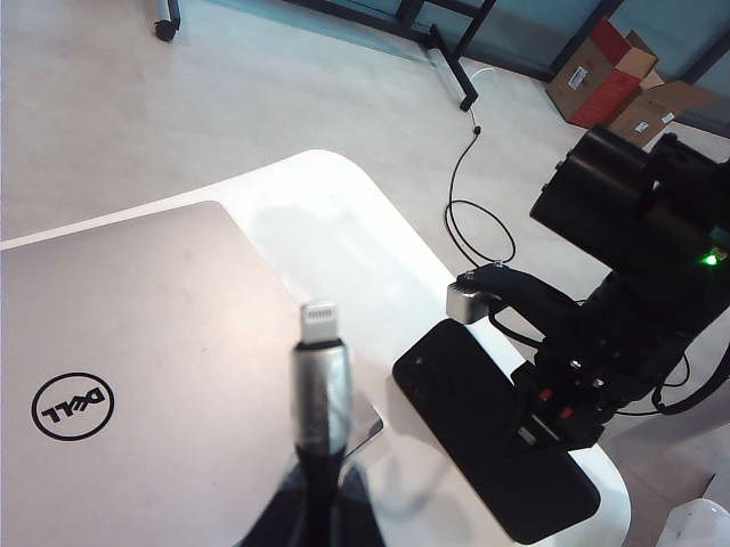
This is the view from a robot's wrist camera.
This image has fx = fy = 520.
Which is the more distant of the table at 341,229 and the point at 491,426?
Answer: table
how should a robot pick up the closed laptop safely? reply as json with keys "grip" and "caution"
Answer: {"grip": "hold it by the edges with the lid shut and keep it level", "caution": "don't press hard on the lid or scratch its surface"}
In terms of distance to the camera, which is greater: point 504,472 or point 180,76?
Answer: point 180,76
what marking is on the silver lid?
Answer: a dell logo in a circle
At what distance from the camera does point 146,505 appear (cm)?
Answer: 27.7
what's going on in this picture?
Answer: a closed silver laptop lies on a white table next to a black robot arm on a black base, with a cable connector sticking up in front of the camera and cardboard boxes on the floor behind.
